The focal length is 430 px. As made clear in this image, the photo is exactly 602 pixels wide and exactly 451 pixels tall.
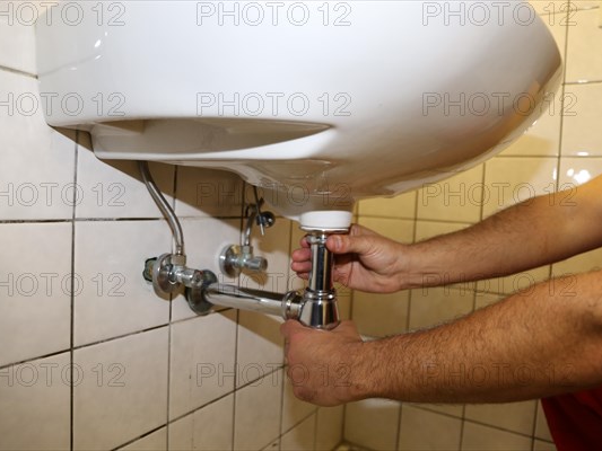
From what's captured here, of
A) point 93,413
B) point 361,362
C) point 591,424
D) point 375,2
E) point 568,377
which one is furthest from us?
point 591,424

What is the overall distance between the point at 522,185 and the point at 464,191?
0.40ft

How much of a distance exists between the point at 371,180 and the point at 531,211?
39 centimetres

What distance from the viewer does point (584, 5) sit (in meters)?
0.87

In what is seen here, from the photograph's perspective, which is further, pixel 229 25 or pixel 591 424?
pixel 591 424

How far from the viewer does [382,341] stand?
47 centimetres

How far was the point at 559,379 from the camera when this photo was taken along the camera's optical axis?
0.38 m

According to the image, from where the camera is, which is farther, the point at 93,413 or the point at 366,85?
the point at 93,413

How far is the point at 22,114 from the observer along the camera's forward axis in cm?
47

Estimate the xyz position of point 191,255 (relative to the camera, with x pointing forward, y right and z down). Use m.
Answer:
(0.68, -0.17, 0.05)

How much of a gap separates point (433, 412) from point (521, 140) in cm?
68

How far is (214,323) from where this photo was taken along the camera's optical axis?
744mm

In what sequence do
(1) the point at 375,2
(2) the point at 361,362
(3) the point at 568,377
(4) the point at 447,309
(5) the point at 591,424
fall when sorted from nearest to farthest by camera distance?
(1) the point at 375,2 → (3) the point at 568,377 → (2) the point at 361,362 → (5) the point at 591,424 → (4) the point at 447,309

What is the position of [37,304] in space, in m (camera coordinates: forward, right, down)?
(0.50, -0.30, 0.09)

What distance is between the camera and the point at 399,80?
33cm

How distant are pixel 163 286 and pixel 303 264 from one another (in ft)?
0.72

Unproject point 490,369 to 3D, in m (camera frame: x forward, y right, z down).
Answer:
(0.40, 0.18, 0.13)

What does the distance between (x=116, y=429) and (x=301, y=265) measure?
35 centimetres

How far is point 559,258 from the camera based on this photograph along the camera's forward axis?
696mm

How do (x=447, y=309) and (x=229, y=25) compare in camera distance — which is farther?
(x=447, y=309)

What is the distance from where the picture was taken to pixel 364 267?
738mm

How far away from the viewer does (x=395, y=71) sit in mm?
329

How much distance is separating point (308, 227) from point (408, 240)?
0.54 metres
